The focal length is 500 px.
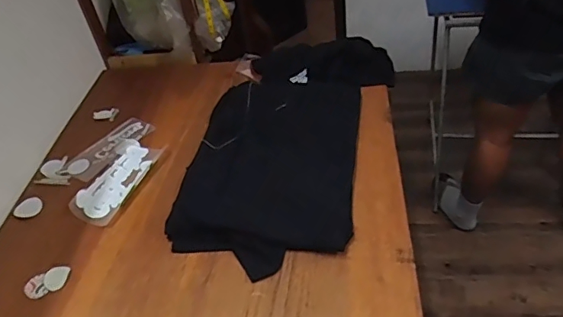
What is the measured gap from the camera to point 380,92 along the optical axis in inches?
54.67

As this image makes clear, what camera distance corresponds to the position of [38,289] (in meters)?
0.994

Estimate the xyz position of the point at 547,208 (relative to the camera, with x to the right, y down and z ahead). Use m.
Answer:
(1.085, 0.202, 2.021)

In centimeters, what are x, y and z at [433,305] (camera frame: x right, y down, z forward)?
(53.0, 51.2, 172.9)

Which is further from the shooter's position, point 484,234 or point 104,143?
point 484,234

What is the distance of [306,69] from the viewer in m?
1.405

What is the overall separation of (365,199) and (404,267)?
0.661 feet

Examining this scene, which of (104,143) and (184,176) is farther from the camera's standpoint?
(104,143)

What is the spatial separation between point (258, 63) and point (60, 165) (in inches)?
24.37

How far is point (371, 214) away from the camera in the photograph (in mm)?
1059

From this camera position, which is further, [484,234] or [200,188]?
[484,234]

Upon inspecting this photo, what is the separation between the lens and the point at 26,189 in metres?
1.227

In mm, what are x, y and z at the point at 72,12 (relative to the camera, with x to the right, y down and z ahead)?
(-631, -441, 1509)

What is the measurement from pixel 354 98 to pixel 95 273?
0.781 metres

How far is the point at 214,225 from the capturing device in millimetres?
1039

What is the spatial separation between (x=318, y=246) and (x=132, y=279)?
37.4 cm

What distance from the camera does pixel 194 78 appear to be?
152.7cm

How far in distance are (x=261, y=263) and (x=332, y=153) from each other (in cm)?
34.9

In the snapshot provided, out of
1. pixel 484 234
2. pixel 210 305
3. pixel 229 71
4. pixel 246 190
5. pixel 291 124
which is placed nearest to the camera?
pixel 210 305

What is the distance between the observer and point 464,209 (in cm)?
192.6

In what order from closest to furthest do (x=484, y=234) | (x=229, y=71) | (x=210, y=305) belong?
(x=210, y=305), (x=229, y=71), (x=484, y=234)

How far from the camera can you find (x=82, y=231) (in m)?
1.093

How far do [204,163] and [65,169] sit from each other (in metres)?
0.382
